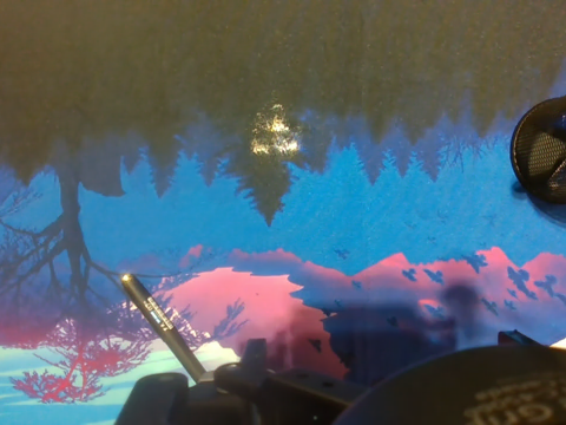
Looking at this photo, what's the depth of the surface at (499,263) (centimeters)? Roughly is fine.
43
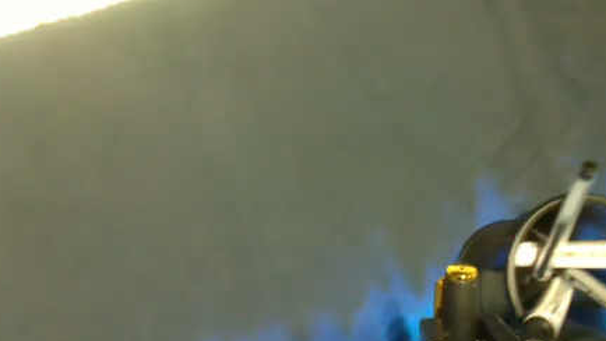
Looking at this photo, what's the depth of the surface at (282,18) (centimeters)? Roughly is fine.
44
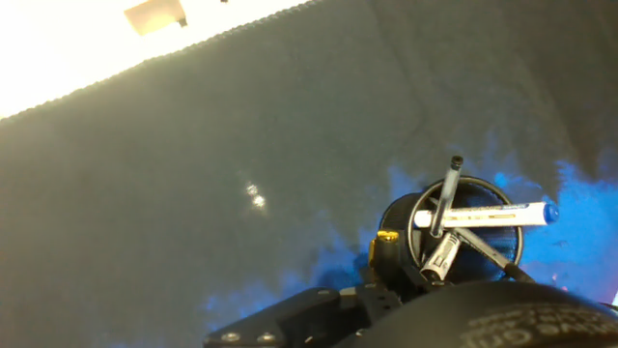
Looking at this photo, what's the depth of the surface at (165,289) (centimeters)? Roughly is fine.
39
